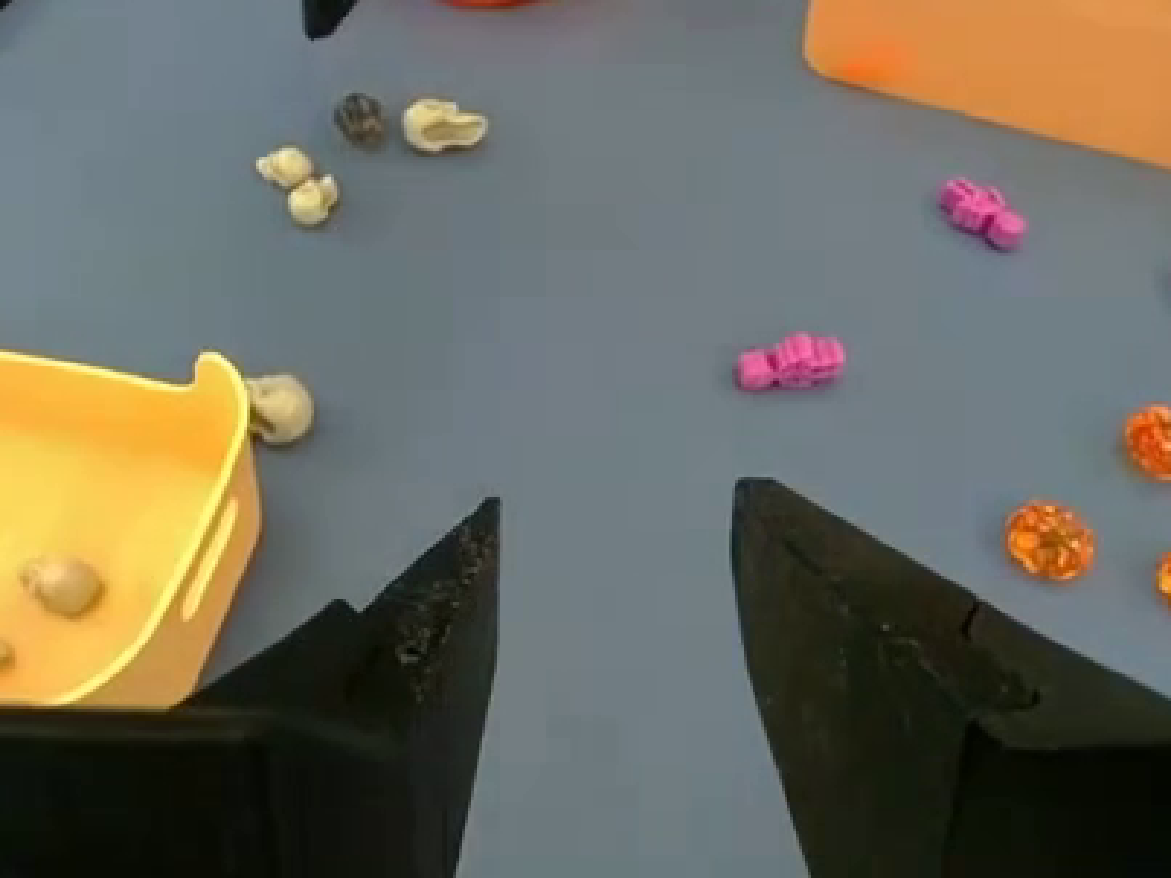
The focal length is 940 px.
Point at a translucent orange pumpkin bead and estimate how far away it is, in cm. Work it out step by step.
Position in the image: (1044, 530)
Opposite edges: (1006, 540), (1093, 540)
Apparent size = 1093 - 1006 = 87 px
Real size ~ 2.5 cm
Depth = focal length * real size / apparent size = 940 * 2.5 / 87 = 27.0 cm
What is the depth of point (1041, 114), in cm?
39.5
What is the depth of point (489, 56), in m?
0.441
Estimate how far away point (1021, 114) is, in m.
0.399
